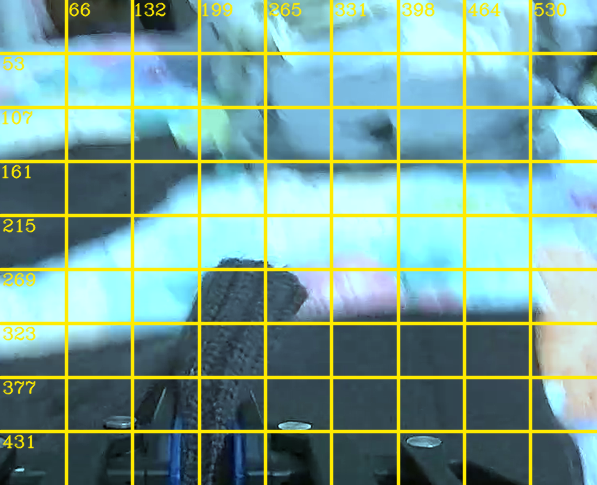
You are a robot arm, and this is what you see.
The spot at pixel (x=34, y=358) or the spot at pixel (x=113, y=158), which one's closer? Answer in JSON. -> {"result": "spot at pixel (x=34, y=358)"}
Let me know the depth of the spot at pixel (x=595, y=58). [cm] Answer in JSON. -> {"result_cm": 123.7}
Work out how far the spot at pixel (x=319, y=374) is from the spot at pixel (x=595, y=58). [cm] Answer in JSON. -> {"result_cm": 130.1}
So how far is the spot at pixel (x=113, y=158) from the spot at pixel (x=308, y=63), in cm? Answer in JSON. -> {"result_cm": 22.3}
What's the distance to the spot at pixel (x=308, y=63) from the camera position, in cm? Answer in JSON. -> {"result_cm": 56.2}
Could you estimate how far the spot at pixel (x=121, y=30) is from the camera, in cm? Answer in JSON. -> {"result_cm": 113.4}
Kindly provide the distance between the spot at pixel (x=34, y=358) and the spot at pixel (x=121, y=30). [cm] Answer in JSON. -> {"result_cm": 102.4}
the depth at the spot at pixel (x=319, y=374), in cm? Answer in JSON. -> {"result_cm": 26.6}
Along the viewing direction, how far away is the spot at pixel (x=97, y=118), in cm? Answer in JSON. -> {"result_cm": 57.0}
